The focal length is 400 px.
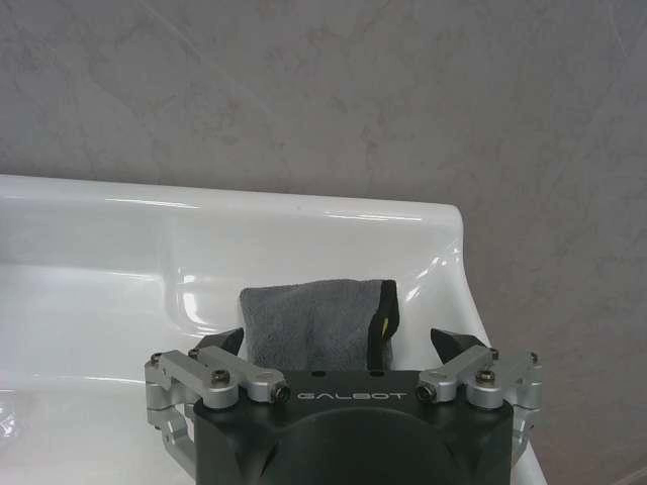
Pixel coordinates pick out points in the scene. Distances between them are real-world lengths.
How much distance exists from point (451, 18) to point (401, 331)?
0.672ft

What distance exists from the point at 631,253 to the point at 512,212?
14.3 centimetres

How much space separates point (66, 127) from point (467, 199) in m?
0.304

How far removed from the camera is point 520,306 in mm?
419

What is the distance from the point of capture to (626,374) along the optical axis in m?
0.521

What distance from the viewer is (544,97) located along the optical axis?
0.270 metres

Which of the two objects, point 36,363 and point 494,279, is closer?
point 36,363

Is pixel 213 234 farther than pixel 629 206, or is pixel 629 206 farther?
pixel 629 206

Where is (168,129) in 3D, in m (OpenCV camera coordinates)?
(-0.104, -0.080, 0.272)

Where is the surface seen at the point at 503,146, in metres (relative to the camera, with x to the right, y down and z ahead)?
(0.138, -0.074, 0.293)

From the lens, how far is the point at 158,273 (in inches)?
12.02

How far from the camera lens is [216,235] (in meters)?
0.293

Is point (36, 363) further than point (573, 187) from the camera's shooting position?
No

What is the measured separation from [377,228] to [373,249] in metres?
0.016

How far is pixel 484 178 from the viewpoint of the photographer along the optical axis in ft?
1.019

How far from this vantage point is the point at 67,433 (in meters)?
0.243

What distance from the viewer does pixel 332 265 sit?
301mm

